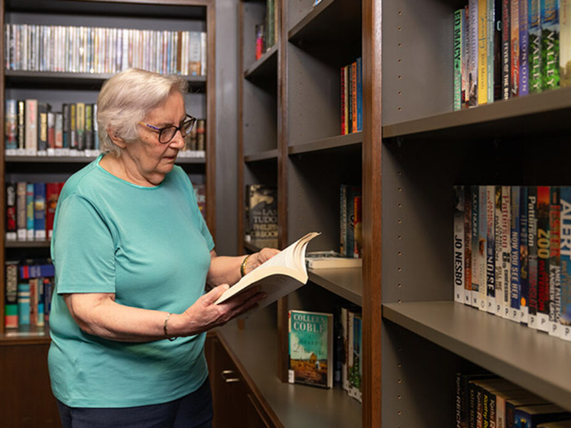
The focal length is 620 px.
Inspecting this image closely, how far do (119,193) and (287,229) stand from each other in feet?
2.03

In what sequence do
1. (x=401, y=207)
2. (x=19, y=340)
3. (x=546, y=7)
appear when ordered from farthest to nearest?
(x=19, y=340) > (x=401, y=207) > (x=546, y=7)

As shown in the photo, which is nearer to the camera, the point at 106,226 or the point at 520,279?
the point at 520,279

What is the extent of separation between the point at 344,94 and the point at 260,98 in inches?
44.0

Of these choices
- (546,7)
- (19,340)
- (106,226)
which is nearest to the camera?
(546,7)

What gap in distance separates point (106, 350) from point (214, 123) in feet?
5.62

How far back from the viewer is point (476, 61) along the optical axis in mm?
1191

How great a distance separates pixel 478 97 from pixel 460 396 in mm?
606

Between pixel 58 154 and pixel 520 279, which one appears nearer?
pixel 520 279

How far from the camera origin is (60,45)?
301 cm

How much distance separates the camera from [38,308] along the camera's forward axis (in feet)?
10.0

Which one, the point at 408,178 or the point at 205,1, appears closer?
the point at 408,178

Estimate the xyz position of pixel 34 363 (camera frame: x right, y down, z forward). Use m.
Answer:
(-1.14, 0.68, 2.86)

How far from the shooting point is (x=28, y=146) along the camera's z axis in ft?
9.85

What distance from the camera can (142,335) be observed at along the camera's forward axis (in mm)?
1467

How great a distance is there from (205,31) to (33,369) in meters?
1.92

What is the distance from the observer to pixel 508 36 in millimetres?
1089

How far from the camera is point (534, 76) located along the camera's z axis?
1.01m

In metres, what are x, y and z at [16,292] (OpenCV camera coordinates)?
(-1.29, 0.38, 3.01)

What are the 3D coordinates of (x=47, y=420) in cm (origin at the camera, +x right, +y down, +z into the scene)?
(-109, 94, 286)

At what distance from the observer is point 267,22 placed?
2.68 meters

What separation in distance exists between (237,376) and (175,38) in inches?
67.2

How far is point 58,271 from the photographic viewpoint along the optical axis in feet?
5.00
